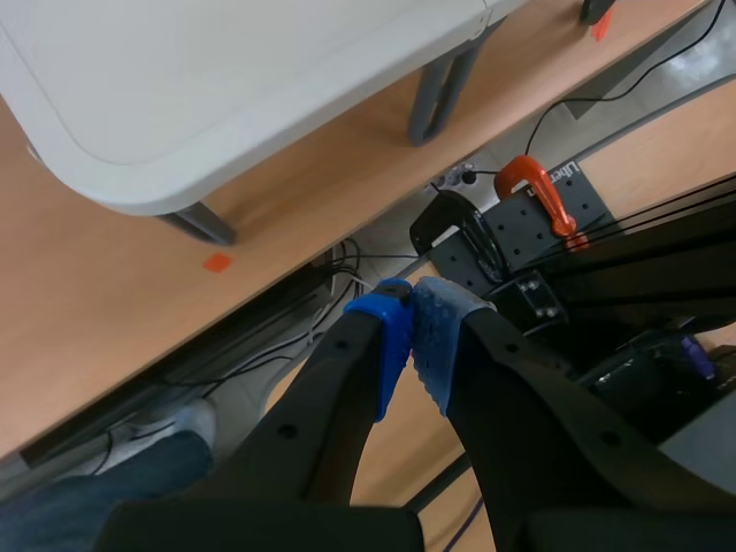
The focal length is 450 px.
Can you tell how far the wooden floor seen at (x=115, y=276) is from the camera? In inches, please. Digits only. 18.7
I'm trying to figure out if pixel (x=361, y=328) or pixel (x=154, y=281) is closer to the camera. Which? pixel (x=361, y=328)
what depth is pixel (x=167, y=254) at
In inches, please. Digits only. 18.8
What's the depth of pixel (x=562, y=462) in this frame? In inches, please. Digits only. 2.7
Range to pixel (x=148, y=485)? In inches, please. Digits only. 35.4
I'd like the distance from the camera to pixel (x=367, y=475). In inches, please. Digits only. 18.0
How far away does pixel (x=458, y=257) sit from the point where this was shot? In inches, please. Digits only. 18.5
